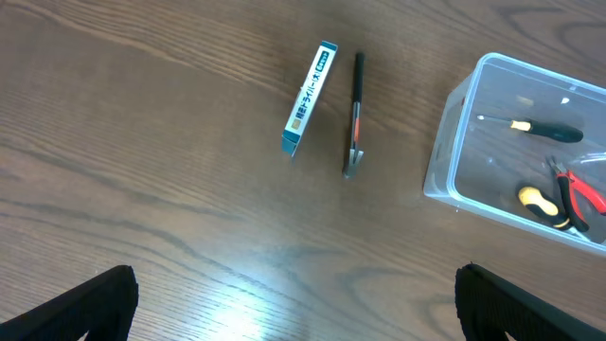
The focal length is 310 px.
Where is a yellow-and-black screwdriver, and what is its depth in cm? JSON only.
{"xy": [562, 133], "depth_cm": 44.4}
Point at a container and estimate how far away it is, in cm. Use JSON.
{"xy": [489, 157], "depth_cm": 44.6}
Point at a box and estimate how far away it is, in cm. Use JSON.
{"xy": [308, 95], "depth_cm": 36.5}
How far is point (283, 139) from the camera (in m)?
0.367
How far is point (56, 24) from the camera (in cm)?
44.2
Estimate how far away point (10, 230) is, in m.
0.397
